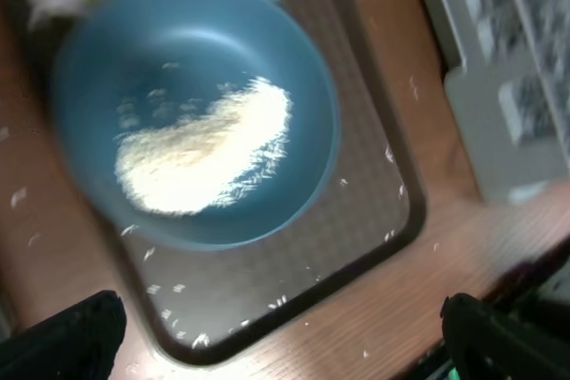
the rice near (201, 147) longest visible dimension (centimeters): 15
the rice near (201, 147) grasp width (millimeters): 78
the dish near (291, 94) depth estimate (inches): 12
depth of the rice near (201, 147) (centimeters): 29
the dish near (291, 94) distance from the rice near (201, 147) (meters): 0.09
